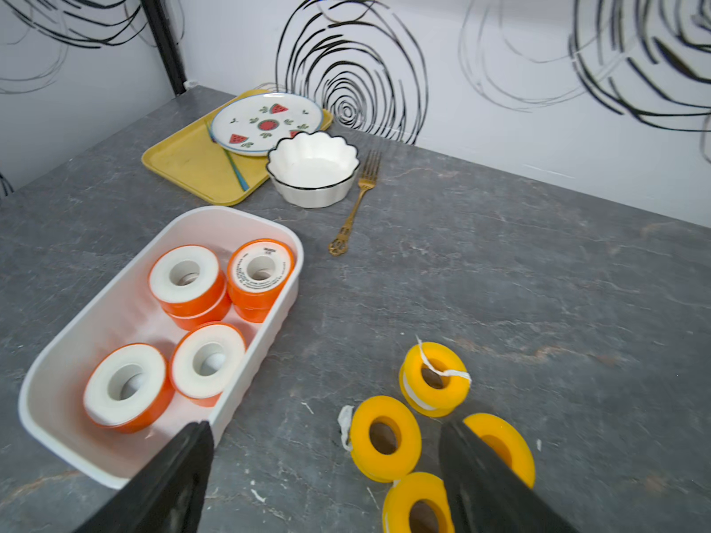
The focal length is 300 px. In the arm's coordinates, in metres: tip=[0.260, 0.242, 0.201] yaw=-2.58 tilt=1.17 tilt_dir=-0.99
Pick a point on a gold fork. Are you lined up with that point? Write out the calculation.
Gold fork: at (338, 247)
Spot straight below the gripper: (338, 499)
Offset right in the image ≈ 0.006 m
Offset up in the image ≈ 0.253 m
Image right, in the arm's axes = (cos(yaw), sin(yaw)) = (cos(-2.58), sin(-2.58)) = (-0.846, -0.533)
Image up, in the arm's axes = (-sin(yaw), cos(yaw)) = (0.533, -0.846)
Move = offset right × image right + offset up × image up = 0.006 × (-0.846, -0.533) + 0.253 × (0.533, -0.846) = (0.130, -0.217) m
Goal = tip + move = (0.260, 0.242) + (0.130, -0.217) = (0.390, 0.025) m
Length of the move = √(0.130² + (-0.217)²) = 0.253 m
Lined up (within 0.02 m)? 0.253 ≥ 0.02, so no
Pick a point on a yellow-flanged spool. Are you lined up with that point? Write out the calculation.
Yellow-flanged spool: at (382, 409)
Spot straight below the gripper: (338, 499)
Offset right in the image ≈ 0.040 m
Offset up in the image ≈ 0.056 m
Image right, in the arm's axes = (cos(yaw), sin(yaw)) = (cos(-2.58), sin(-2.58)) = (-0.846, -0.533)
Image up, in the arm's axes = (-sin(yaw), cos(yaw)) = (0.533, -0.846)
Move = offset right × image right + offset up × image up = 0.040 × (-0.846, -0.533) + 0.056 × (0.533, -0.846) = (-0.004, -0.069) m
Goal = tip + move = (0.260, 0.242) + (-0.004, -0.069) = (0.256, 0.173) m
Length of the move = √((-0.004)² + (-0.069)²) = 0.069 m
Lined up (within 0.02 m)? 0.069 ≥ 0.02, so no
